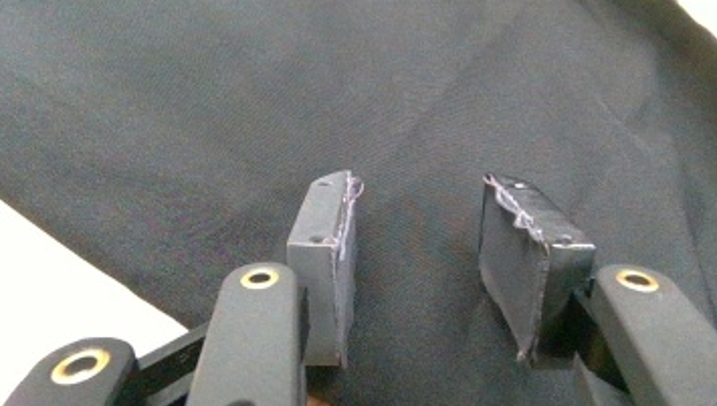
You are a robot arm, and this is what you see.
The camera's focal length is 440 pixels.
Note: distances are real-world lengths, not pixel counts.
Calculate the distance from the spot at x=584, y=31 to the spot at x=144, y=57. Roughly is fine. 200 mm
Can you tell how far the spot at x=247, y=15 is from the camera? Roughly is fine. 171 mm
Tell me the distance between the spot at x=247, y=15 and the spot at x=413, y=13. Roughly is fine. 72 mm
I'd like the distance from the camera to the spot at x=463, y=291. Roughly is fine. 140 mm
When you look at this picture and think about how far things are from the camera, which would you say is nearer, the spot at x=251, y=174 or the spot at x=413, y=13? The spot at x=251, y=174
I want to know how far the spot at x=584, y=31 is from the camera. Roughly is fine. 214 mm
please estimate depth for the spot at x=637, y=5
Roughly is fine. 218 mm
